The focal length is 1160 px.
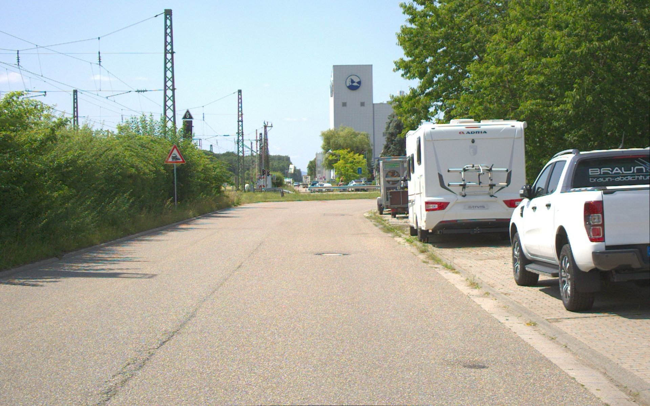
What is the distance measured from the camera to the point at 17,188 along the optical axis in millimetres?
19361

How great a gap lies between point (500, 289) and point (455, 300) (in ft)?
4.85

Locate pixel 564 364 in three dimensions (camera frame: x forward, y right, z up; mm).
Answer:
(9776, 2033, -1386)

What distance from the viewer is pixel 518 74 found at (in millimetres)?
32896

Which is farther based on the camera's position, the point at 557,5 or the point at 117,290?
the point at 557,5

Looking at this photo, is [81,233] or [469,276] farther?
[81,233]

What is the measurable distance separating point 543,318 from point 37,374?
19.2 feet

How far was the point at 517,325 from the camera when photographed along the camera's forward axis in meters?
12.2

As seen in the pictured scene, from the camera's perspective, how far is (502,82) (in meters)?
32.7

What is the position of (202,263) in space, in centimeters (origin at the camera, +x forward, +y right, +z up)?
(2130, -221, -118)

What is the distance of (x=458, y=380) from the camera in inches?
351

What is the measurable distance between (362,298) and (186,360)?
17.6ft

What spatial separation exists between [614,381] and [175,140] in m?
33.4

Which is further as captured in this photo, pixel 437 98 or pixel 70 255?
pixel 437 98

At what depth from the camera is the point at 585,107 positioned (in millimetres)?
30388

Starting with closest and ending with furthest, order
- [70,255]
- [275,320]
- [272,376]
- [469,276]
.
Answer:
[272,376], [275,320], [469,276], [70,255]

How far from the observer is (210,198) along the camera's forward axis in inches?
1976

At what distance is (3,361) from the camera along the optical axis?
31.6ft

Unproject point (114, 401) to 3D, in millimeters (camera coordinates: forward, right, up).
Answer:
(8011, -1435, -1390)

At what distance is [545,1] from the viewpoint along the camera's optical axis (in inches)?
1248

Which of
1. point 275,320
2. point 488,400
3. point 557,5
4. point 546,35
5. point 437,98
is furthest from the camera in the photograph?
point 437,98

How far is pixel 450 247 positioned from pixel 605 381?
55.1ft

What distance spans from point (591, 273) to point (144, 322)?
4868 mm
